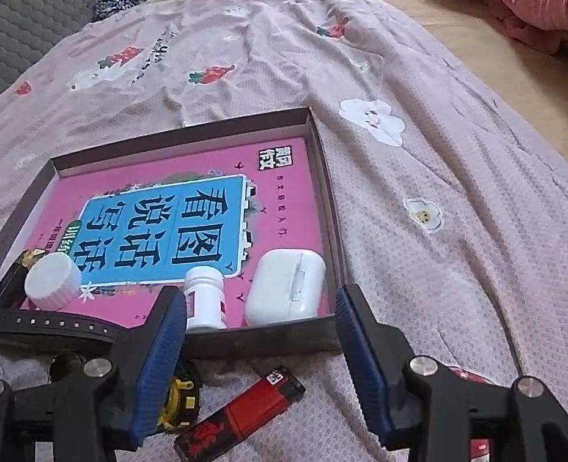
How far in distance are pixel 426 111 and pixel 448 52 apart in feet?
0.815

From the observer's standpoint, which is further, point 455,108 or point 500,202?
point 455,108

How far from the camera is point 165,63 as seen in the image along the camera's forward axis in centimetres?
57.5

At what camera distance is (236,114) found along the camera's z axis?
432mm

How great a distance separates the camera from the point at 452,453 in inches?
2.15

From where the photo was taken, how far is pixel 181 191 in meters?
0.334

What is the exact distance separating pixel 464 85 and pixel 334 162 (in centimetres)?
24.6

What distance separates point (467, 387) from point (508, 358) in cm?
16.4

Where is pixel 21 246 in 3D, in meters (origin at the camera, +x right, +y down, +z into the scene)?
(-0.261, 0.021, 0.310)

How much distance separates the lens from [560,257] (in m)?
0.228

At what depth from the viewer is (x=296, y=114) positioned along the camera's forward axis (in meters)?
0.352

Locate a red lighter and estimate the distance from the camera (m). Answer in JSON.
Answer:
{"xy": [243, 412], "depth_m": 0.193}

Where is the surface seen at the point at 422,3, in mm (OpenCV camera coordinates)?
(331, -518, 712)

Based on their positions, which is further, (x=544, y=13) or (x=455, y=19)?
(x=455, y=19)

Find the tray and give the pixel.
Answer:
(326, 198)

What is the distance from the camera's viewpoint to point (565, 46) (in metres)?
0.460

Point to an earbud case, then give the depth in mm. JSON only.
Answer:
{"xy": [286, 287], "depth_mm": 219}

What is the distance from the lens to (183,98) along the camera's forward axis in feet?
1.558

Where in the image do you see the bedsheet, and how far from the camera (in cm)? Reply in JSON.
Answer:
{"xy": [451, 198], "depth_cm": 29.1}

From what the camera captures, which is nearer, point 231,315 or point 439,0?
point 231,315

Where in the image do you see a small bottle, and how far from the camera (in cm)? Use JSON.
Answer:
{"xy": [203, 299], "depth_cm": 21.5}

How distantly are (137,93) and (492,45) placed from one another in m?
0.607
